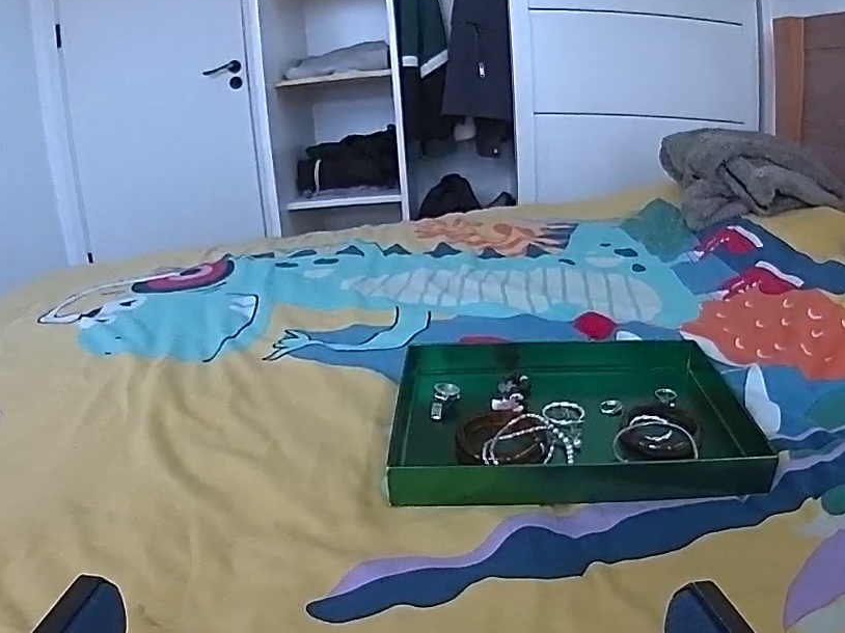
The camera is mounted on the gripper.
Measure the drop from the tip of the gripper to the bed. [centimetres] Approx. 19.9 cm
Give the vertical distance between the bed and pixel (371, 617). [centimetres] Approx. 0.0 cm
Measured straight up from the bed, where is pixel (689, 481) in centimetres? Approx. 1.5 cm
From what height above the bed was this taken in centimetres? Approx. 29.1 cm
